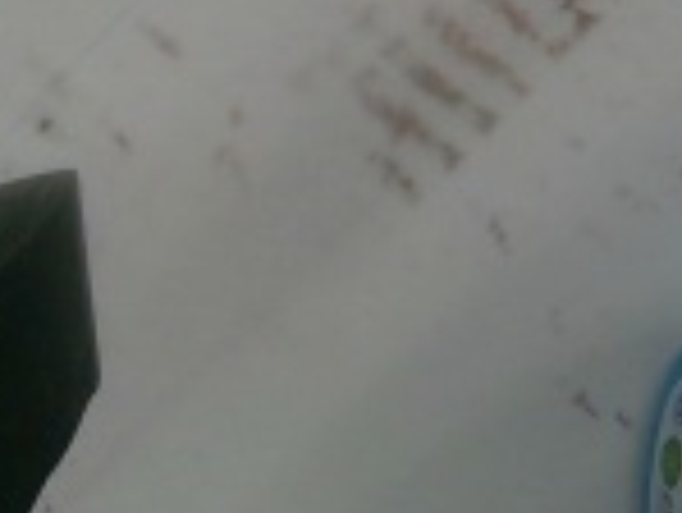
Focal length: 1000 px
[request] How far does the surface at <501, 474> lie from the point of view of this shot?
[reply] 23.4 centimetres
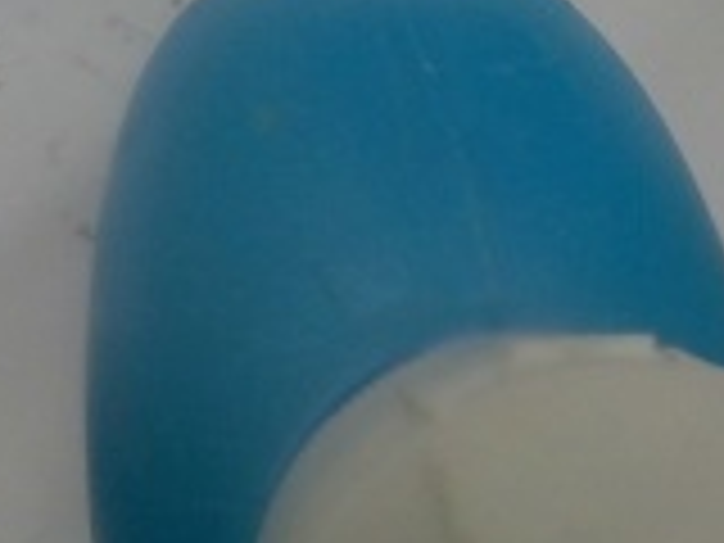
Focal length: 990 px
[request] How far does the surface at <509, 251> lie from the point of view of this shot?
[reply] 6.3 centimetres
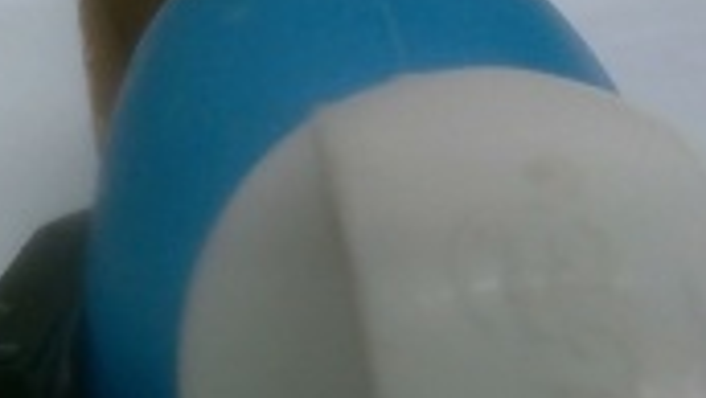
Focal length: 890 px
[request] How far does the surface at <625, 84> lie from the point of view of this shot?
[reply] 48.7 centimetres
